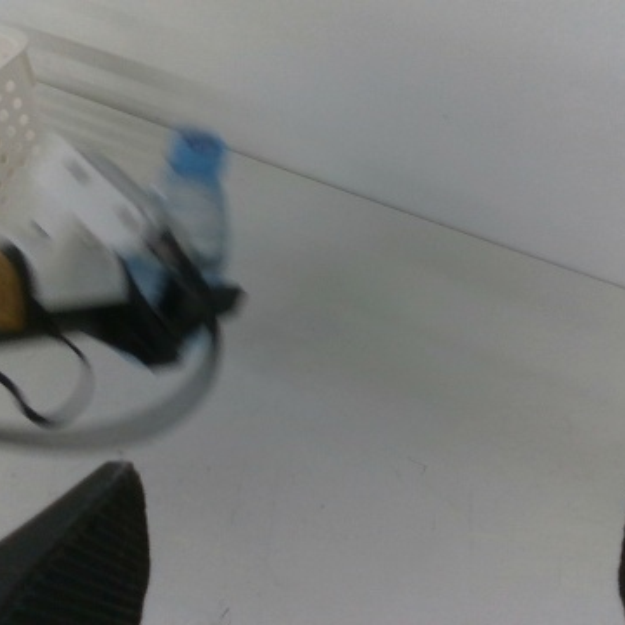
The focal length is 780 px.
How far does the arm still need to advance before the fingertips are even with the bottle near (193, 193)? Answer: approximately 0.347 m
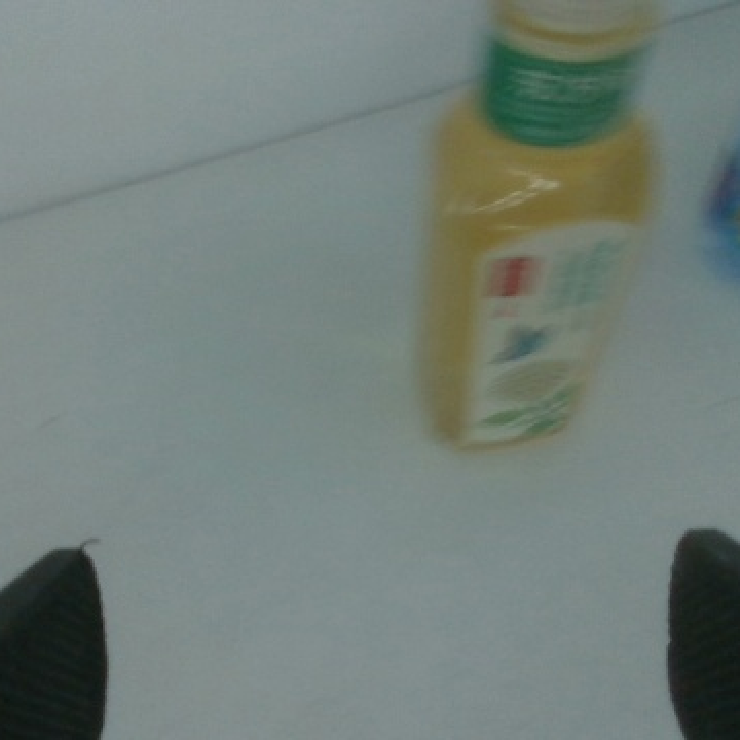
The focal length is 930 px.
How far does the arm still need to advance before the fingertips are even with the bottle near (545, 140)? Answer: approximately 0.139 m
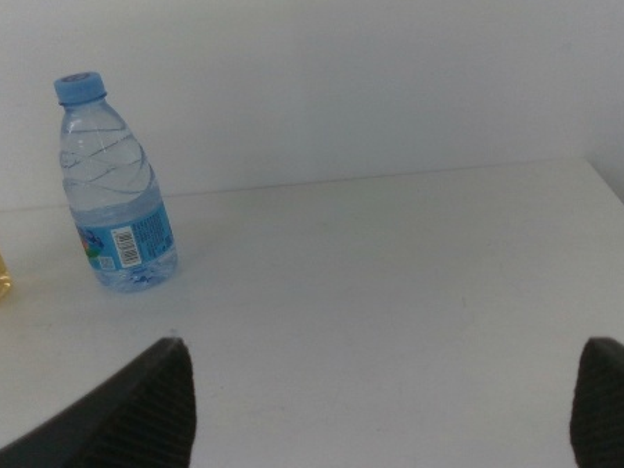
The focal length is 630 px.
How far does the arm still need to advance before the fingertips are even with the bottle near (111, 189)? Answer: approximately 0.338 m
